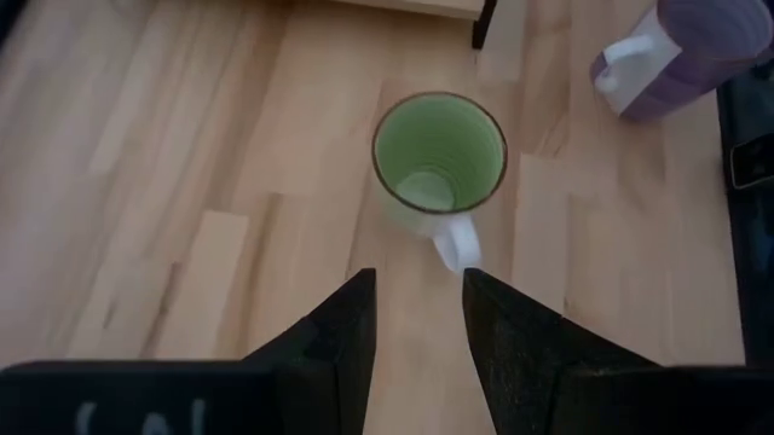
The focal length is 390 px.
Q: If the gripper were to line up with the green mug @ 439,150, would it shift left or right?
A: Right
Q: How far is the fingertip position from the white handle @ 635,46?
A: About 31.3 centimeters
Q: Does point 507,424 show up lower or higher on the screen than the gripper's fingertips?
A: Lower
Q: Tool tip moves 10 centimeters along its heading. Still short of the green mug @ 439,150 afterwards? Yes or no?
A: Yes
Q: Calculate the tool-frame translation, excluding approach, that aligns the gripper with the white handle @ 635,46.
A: 18.3 centimeters right and 8.1 centimeters up
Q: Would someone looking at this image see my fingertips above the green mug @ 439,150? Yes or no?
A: No
